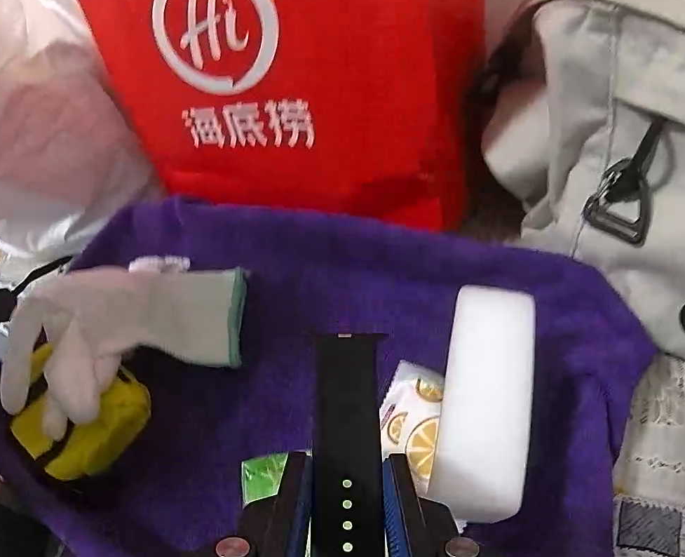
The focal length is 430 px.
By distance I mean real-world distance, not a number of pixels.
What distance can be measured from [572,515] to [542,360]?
0.072 meters

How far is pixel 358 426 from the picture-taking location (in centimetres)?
12.5

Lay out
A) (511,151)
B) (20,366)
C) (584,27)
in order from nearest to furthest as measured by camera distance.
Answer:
(584,27) → (20,366) → (511,151)

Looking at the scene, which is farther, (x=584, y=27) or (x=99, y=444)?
(x=99, y=444)

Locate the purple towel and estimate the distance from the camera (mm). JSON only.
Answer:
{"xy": [549, 314], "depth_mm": 190}

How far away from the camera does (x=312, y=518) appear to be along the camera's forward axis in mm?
104

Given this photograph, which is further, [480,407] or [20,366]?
[20,366]

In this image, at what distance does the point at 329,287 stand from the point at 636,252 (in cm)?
16.8

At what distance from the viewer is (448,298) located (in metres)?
0.225

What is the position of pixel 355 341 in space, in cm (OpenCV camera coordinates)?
(0.5, 2.2, 15.0)

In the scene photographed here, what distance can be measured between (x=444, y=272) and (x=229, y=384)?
0.421 ft

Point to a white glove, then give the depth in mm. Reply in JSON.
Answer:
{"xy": [127, 327], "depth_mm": 199}

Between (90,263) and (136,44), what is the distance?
0.159 meters

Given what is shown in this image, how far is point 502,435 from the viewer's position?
0.122 metres

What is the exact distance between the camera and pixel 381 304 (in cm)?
23.6

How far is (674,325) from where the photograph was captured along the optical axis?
0.565 feet

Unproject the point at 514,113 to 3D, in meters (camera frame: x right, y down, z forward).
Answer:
(0.092, -0.093, 0.212)

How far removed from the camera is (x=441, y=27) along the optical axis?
17.5cm

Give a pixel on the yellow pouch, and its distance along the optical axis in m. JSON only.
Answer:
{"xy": [85, 432], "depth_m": 0.173}

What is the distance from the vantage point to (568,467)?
0.453 feet

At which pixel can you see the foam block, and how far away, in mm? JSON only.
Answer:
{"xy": [490, 398], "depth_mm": 130}
